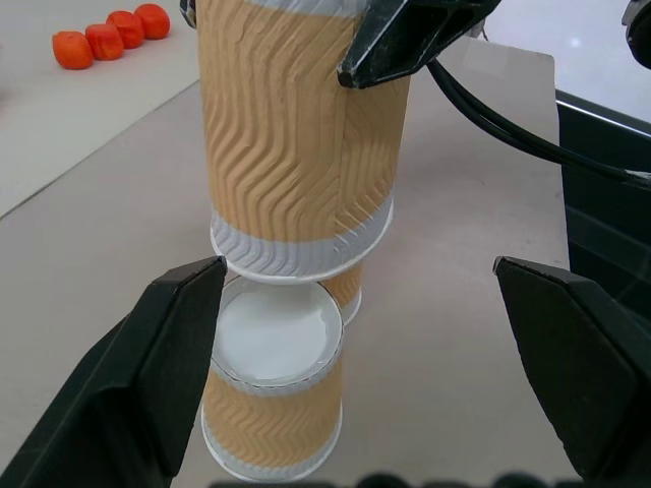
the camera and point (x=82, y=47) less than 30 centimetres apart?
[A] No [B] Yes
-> [A] No
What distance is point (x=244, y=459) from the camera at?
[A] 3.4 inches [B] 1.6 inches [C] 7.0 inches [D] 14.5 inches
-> [C] 7.0 inches
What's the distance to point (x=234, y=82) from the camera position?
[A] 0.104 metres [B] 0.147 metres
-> [A] 0.104 metres
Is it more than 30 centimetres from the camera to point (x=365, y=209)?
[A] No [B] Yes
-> [A] No
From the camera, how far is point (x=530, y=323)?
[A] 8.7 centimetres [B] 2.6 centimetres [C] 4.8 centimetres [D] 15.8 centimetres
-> [A] 8.7 centimetres
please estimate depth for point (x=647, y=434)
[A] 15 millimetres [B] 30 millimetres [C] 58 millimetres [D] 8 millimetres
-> [C] 58 millimetres
